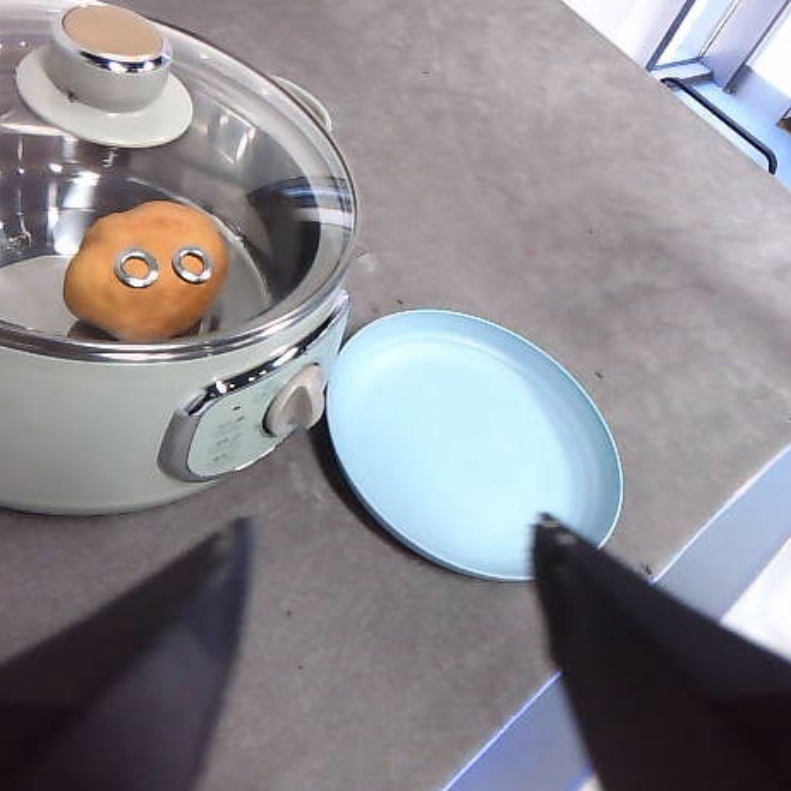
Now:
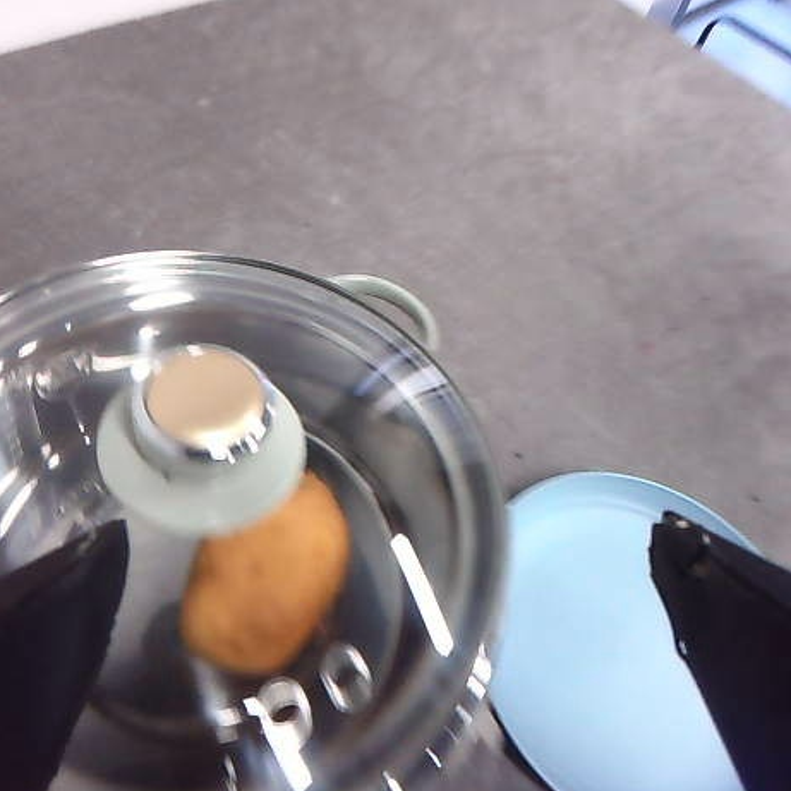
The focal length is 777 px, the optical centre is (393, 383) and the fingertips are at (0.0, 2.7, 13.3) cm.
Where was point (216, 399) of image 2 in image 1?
[123, 43]
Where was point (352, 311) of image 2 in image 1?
[261, 91]
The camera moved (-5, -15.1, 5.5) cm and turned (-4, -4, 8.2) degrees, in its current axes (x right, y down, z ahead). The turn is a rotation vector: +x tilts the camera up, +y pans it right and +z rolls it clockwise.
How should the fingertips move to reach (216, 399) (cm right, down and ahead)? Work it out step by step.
Same point in image 1: (123, 43)
Lens distortion: small
With the camera's turn undone = (123, 43) rotated by (4, 4, -8.2) degrees = (125, 25)
Disparity in y = 25 - 399 = -374 px
Pixels from centre = 25 - 383 = -358 px
Depth = (focal length * move down - pixels from centre * move ahead) / disparity = (777 * (-15.1) - (-358) * 5.5) / (-374) = (-11732.7 - (-1969)) / (-374) = -9763.7 / (-374) = 26.1 cm
Right of the camera = (x - centre x) * depth / focal length = (216 - 393) * 26.1 / 777 = -5.9 cm
Down from the camera = (y - centre y) * depth / focal length = (399 - 383) * 26.1 / 777 = 0.5 cm
From the fingertips = (right, down, depth) - fingertips = (-5.9, 0.5, 26.1) - (0.0, 2.7, 13.3) = (-5.9, -2.2, 12.8) cm
If I closed now, would that point be between the fingertips? no
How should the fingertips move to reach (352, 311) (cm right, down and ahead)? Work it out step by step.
Same point in image 1: (261, 91)
Lens distortion: small
With the camera's turn undone = (261, 91) rotated by (4, 4, -8.2) degrees = (268, 50)
Disparity in y = 50 - 311 = -261 px
Pixels from centre = 50 - 383 = -333 px
Depth = (focal length * move down - pixels from centre * move ahead) / disparity = (777 * (-15.1) - (-333) * 5.5) / (-261) = (-11732.7 - (-1831.5)) / (-261) = -9901.2 / (-261) = 37.9 cm
Right of the camera = (x - centre x) * depth / focal length = (352 - 393) * 37.9 / 777 = -2.0 cm
Down from the camera = (y - centre y) * depth / focal length = (311 - 383) * 37.9 / 777 = -3.5 cm
From the fingertips = (right, down, depth) - fingertips = (-2.0, -3.5, 37.9) - (0.0, 2.7, 13.3) = (-2.0, -6.2, 24.6) cm
If I closed now, would that point be between the fingertips? no
